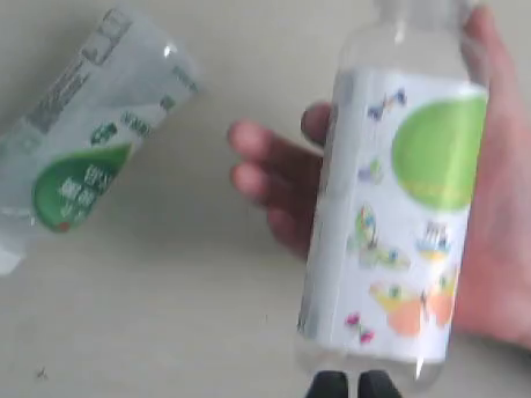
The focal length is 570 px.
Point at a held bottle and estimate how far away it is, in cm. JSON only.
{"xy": [398, 197], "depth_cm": 18.4}
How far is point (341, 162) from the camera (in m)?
0.188
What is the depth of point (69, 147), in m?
0.312
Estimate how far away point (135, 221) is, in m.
0.369
